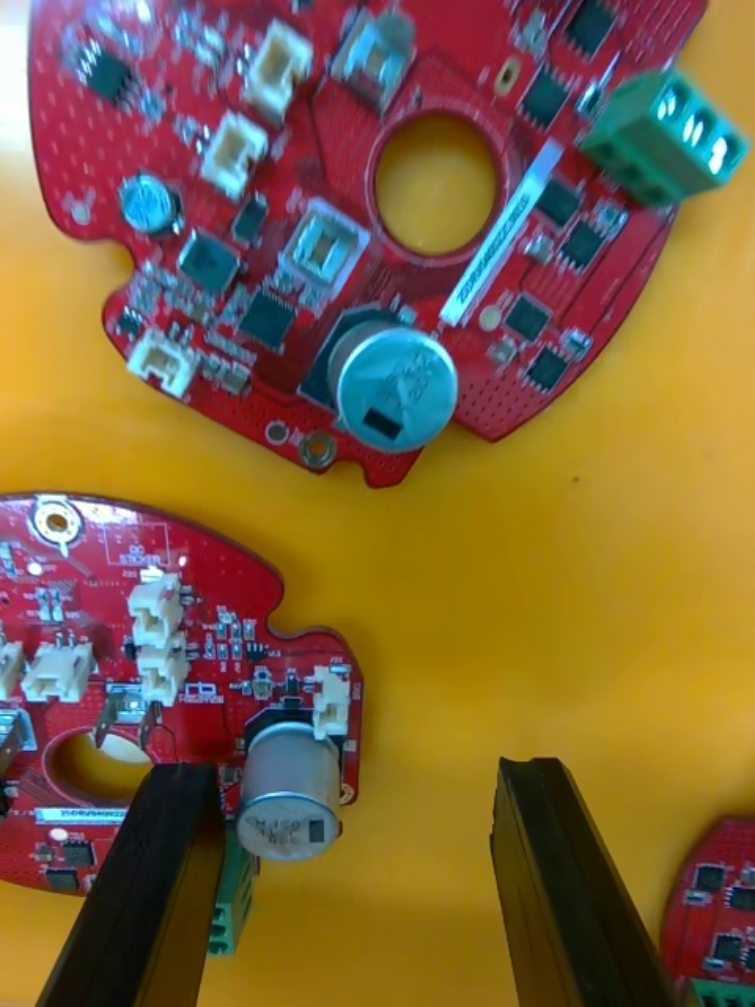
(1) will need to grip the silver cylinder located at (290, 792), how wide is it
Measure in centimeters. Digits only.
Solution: 1.5
